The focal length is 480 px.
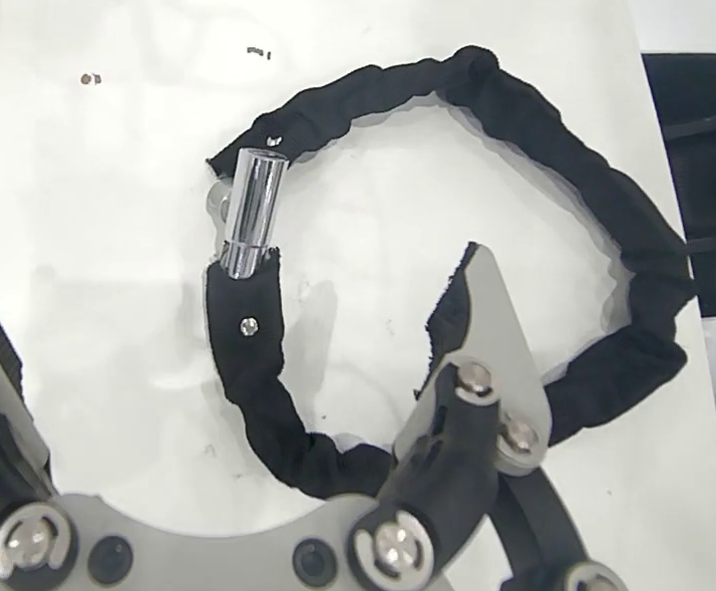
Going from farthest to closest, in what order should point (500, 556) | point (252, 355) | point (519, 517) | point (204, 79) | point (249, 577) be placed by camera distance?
point (500, 556) > point (204, 79) > point (252, 355) > point (519, 517) > point (249, 577)

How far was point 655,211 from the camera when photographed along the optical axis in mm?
242

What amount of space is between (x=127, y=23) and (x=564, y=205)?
227mm

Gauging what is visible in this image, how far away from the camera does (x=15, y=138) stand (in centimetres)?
17.1

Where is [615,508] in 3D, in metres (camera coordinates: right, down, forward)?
(0.108, 0.090, 0.251)

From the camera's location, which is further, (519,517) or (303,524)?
(519,517)

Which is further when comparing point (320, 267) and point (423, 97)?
point (423, 97)

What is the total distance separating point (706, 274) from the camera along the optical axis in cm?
65.1

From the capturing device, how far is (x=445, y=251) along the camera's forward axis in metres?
0.235

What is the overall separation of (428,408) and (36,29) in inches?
8.83

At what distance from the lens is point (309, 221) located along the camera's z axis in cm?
21.4

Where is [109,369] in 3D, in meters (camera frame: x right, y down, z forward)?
(-0.097, 0.032, 0.181)

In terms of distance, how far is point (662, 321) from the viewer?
244mm

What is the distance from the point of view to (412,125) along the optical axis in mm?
236

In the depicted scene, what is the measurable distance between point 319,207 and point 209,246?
0.053 meters

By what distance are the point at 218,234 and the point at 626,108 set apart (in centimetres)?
22.3

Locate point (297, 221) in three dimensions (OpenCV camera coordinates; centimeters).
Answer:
(-2.6, -3.2, 21.3)

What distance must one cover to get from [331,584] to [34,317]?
166mm

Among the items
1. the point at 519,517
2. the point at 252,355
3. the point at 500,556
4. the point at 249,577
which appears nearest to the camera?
the point at 249,577

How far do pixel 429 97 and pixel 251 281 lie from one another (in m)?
0.134

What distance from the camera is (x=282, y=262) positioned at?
0.684 ft

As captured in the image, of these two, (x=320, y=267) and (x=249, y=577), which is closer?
(x=249, y=577)

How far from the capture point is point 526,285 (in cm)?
24.8
